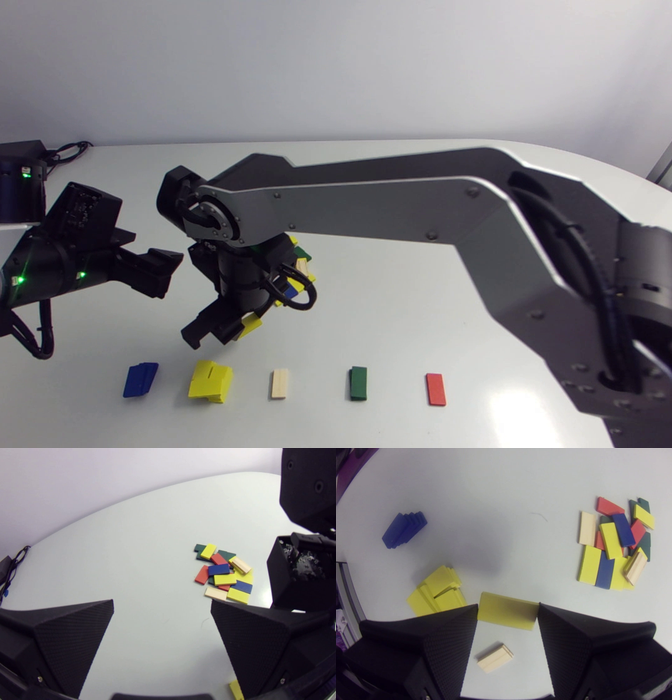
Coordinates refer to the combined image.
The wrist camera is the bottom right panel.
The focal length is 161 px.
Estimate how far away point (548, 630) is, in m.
0.10
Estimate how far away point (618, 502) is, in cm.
16.9
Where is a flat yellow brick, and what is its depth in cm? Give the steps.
Pixel: (507, 616)
Endpoints: (479, 605), (536, 617)
Size in the image = sqrt((536 - 479)^2 + (617 - 605)^2) = 58 px
True size ≈ 5.0 cm
Distance = focal length * true size / size in the image = 161 * 5.0 / 58 = 13.9 cm
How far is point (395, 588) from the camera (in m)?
0.18
